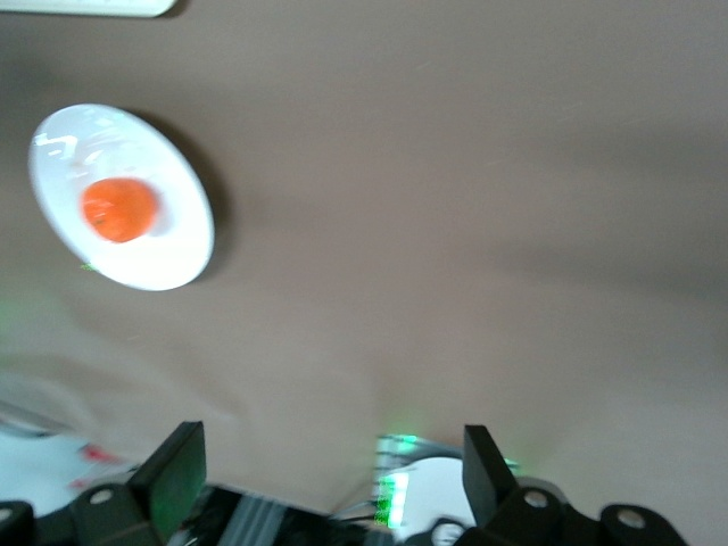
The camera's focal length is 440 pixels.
The camera sees the spot at (325, 242) at a depth of 0.495 meters.
Taking depth into account, the spot at (272, 395) and the spot at (332, 431) are 0.106 meters apart.
Ranking the spot at (405, 366) and the spot at (391, 48) by depth, the farther comes out as the spot at (405, 366).
A string stretched from the spot at (664, 127) to the spot at (325, 242) would measure 0.332 meters.
The camera is separated from the spot at (693, 354) by 0.455 meters.
